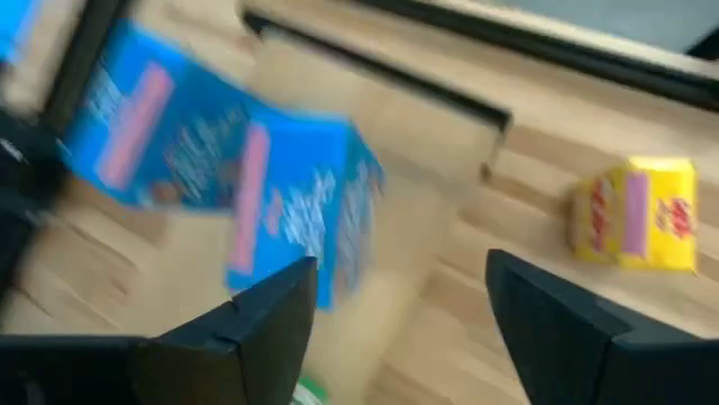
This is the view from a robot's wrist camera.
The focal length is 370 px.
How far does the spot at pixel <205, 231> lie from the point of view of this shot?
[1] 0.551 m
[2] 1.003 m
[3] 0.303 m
[3] 0.303 m
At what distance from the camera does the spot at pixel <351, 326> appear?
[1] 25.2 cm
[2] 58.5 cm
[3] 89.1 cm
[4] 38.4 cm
[1] 25.2 cm
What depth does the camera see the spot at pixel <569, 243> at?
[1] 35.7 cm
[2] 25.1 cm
[1] 35.7 cm
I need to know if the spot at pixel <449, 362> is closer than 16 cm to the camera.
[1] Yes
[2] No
[2] No
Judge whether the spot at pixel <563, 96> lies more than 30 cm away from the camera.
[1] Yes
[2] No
[1] Yes
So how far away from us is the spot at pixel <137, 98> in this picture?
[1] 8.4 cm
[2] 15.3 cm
[2] 15.3 cm
